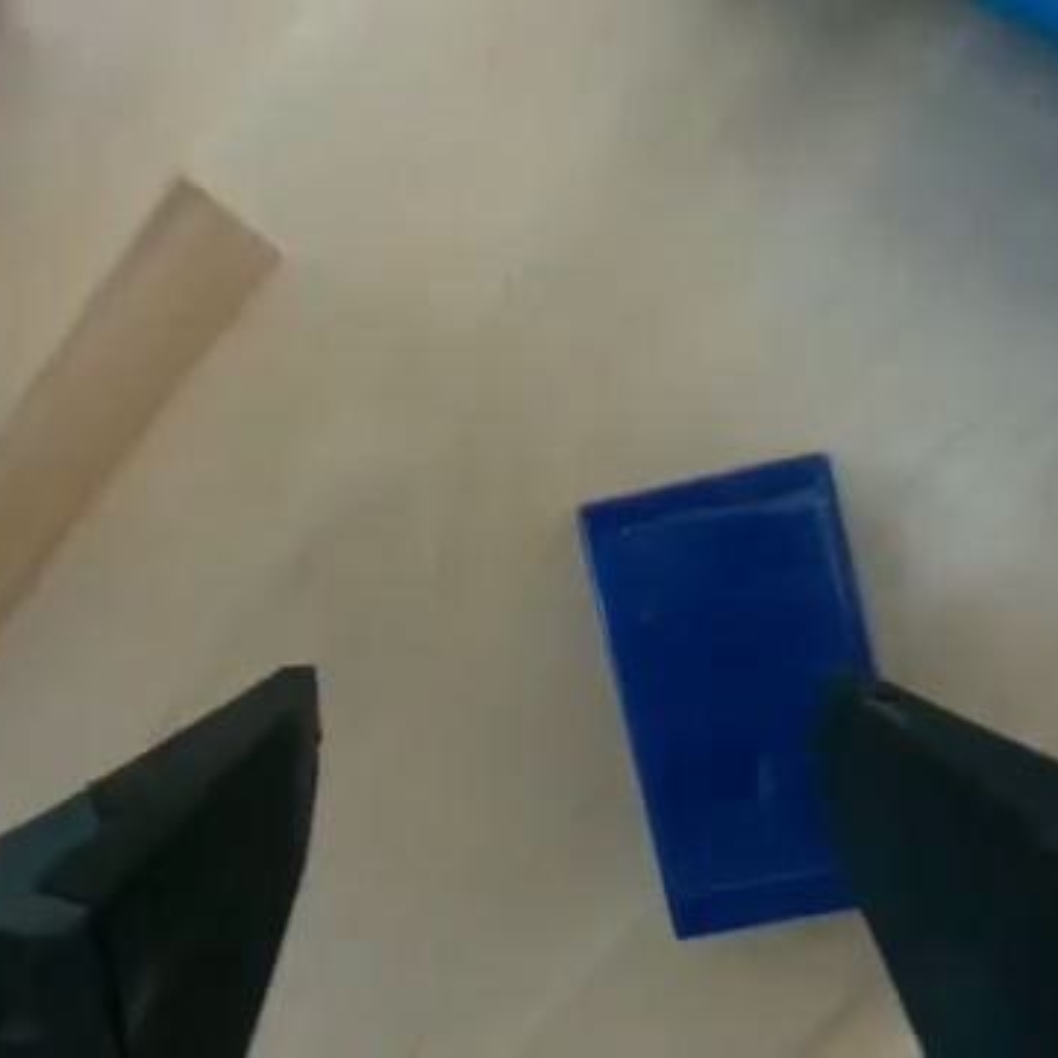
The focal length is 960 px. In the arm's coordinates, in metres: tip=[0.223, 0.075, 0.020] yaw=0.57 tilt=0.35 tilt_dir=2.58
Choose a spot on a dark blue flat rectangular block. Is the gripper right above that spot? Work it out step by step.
Dark blue flat rectangular block: pixel (730, 697)
Spot straight below the gripper: (590, 651)
Gap right in the image ≈ 0.021 m
Gap up in the image ≈ -0.005 m
Image right, in the arm's axes = (cos(yaw), sin(yaw)) = (cos(0.57), sin(0.57)) = (0.842, 0.540)
Image up, in the arm's axes = (-sin(yaw), cos(yaw)) = (-0.540, 0.842)
Move = gap right × image right + gap up × image up = 0.021 × (0.842, 0.540) + (-0.005) × (-0.540, 0.842) = (0.020, 0.007) m
Goal = tip + move = (0.223, 0.075) + (0.020, 0.007) = (0.243, 0.082) m
Length of the move = √(0.020² + 0.007²) = 0.021 m
Lined up (within 0.02 m)? 0.021 ≥ 0.02, so no
